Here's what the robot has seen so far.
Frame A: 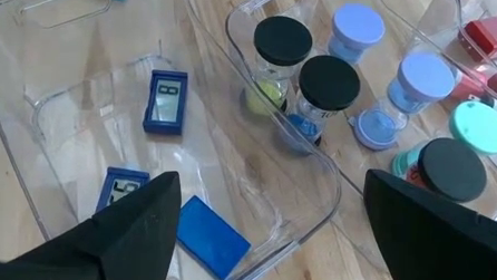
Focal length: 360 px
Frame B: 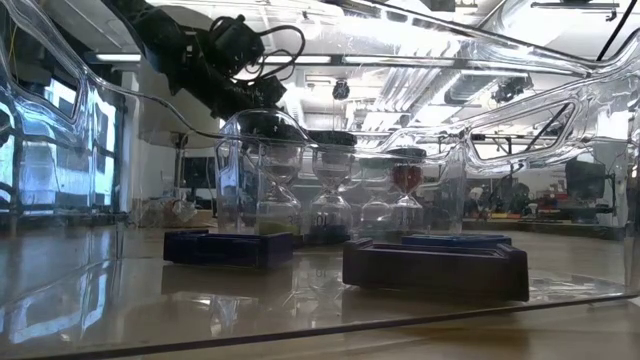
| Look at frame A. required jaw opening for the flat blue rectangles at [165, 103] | 36 mm |
